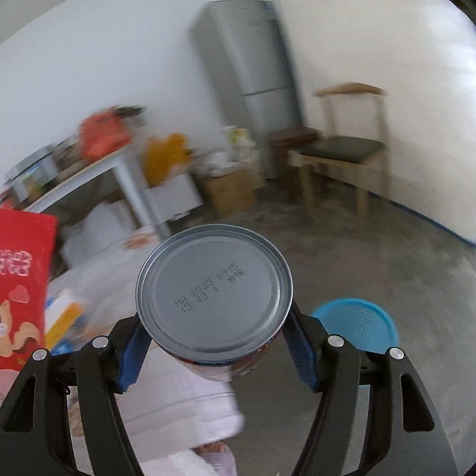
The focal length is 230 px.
Suppose a fan blew on the blue basket located at [360, 321] from the side that faces away from the centre of the picture. Which way would it get pushed, right or left?
A: left
B: right
=> A: left
If a hand at the photo's centre retreats from the blue basket located at [360, 321], does it go right or left?
A: left
B: right
=> A: left
